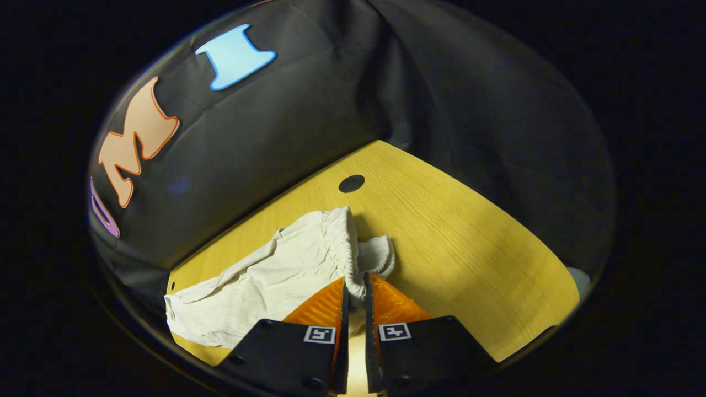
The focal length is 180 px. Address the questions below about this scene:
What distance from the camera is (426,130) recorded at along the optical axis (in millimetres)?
431

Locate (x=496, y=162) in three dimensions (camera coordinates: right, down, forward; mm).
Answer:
(372, -121, 337)

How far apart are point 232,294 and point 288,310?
0.138m

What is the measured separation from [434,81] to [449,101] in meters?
0.071

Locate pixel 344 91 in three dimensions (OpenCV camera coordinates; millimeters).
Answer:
(-23, -308, 347)

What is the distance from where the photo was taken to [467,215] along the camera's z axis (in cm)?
19.2

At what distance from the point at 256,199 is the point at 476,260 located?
0.495m

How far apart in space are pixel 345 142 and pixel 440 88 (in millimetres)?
305

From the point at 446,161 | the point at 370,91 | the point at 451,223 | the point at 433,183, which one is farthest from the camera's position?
the point at 446,161

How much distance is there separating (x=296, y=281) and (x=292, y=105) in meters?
0.397

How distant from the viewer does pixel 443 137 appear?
41.9 cm

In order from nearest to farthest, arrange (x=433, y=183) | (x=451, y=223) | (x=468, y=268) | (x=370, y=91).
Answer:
(x=468, y=268), (x=451, y=223), (x=433, y=183), (x=370, y=91)

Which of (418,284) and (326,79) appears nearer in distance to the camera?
(418,284)

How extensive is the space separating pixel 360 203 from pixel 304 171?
0.732 feet

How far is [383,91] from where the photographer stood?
37.0cm

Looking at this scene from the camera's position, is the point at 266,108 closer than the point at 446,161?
Yes

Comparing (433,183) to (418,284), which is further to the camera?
(433,183)

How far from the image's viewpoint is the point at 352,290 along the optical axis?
0.367 ft

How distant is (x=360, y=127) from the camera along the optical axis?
1.379 ft

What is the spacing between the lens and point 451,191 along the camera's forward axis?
234mm

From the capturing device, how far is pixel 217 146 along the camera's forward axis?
0.310 metres

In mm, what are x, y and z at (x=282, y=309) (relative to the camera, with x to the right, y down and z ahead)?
(-86, 145, 163)

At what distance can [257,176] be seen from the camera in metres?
0.387
